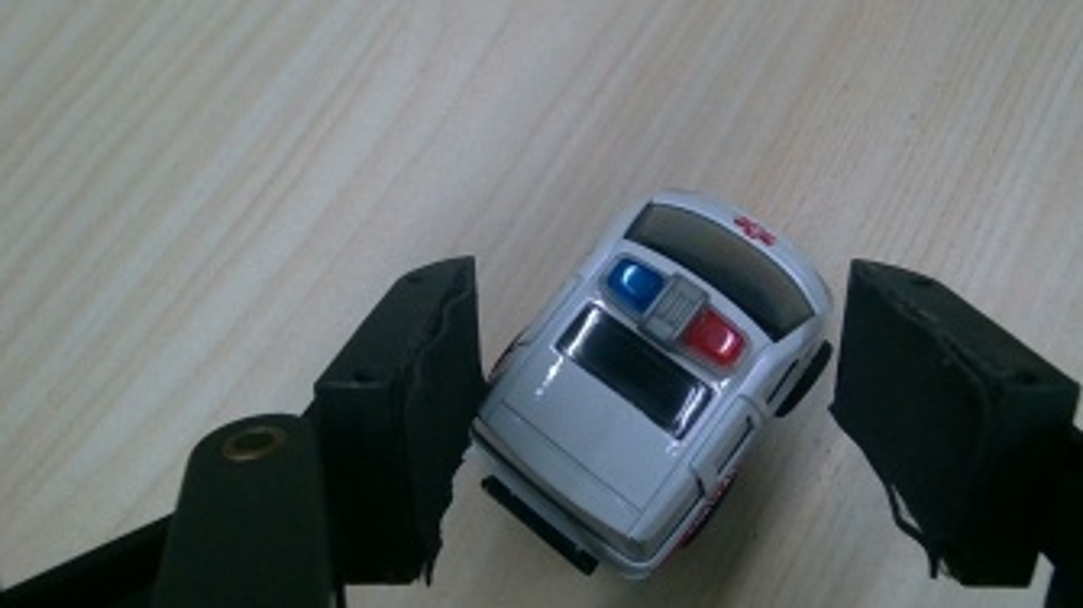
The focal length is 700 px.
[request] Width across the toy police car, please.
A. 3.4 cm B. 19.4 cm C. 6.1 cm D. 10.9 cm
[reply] A.
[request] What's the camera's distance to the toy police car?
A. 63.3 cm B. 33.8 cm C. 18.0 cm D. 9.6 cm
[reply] D.
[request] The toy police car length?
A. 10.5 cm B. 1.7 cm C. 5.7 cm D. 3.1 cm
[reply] C.
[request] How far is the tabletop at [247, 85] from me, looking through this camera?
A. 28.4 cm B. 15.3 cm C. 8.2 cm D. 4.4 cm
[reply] B.
